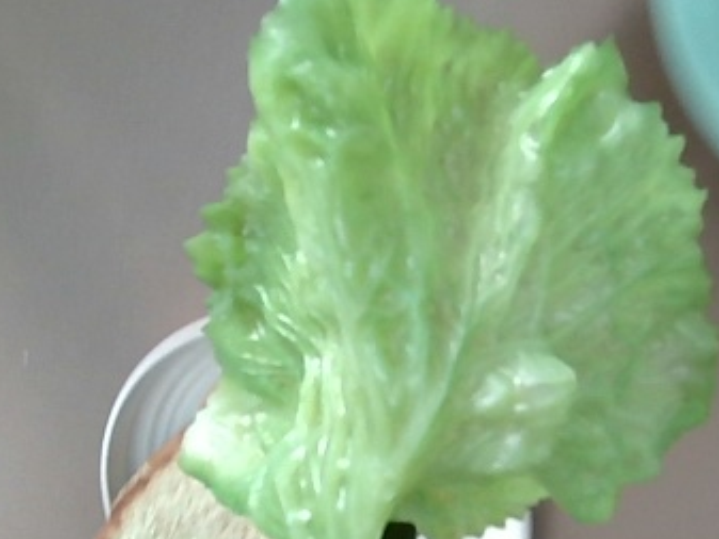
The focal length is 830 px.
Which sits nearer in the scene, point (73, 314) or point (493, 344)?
point (493, 344)

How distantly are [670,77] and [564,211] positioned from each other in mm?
193

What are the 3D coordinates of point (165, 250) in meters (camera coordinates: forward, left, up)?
(0.382, 0.087, 0.009)

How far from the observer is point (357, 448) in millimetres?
128

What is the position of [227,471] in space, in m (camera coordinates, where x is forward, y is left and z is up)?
(0.142, 0.022, -0.035)

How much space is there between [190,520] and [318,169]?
0.630ft

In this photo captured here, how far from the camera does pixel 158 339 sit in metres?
0.397

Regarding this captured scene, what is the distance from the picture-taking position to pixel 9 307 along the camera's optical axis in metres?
0.413

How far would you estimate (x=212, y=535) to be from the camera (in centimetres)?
28.6

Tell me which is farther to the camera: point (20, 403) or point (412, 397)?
point (20, 403)

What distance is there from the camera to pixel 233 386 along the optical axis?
0.147 meters

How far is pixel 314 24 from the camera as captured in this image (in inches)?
5.77

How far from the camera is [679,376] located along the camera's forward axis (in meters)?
0.147

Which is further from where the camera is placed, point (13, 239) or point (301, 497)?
point (13, 239)

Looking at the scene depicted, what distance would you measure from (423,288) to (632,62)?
212mm

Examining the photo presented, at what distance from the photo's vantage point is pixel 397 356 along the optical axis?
13.0cm

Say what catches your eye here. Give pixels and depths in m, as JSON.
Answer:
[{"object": "lettuce", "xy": [440, 335], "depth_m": 0.131}, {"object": "beige plate", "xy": [146, 399], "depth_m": 0.382}]

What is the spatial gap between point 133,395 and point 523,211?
0.282 metres
